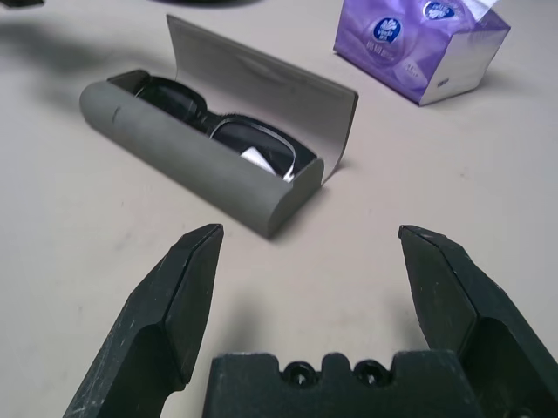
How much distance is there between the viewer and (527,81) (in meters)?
0.378

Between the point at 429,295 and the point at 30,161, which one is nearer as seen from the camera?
the point at 429,295

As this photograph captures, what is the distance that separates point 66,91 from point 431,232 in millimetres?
265

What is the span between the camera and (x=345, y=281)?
0.555 ft

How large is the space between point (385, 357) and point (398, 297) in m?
0.032

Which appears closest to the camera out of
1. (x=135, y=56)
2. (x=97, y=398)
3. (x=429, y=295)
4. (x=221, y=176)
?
(x=97, y=398)

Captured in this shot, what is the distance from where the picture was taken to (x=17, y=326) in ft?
0.438

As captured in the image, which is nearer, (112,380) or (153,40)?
(112,380)

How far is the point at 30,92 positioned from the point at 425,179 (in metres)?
0.285

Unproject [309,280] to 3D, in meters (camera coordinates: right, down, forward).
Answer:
(0.017, 0.036, 0.167)

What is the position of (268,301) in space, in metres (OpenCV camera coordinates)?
(-0.003, 0.043, 0.156)

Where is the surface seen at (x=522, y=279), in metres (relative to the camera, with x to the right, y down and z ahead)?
(0.132, 0.039, 0.183)

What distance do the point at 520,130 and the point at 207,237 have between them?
0.312 meters

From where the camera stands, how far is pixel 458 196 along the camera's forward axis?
22.6 cm

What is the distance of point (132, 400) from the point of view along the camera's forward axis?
0.231ft

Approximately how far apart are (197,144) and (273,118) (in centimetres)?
8.2

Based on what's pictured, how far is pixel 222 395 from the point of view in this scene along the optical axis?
58 millimetres

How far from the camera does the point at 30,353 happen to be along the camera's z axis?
0.128 meters

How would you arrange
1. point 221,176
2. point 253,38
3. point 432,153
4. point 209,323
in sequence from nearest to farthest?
point 209,323 → point 221,176 → point 432,153 → point 253,38

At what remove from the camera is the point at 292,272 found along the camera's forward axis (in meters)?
0.169

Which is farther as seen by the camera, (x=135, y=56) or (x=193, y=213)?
(x=135, y=56)

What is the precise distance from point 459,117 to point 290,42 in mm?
190

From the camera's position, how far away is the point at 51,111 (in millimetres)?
233
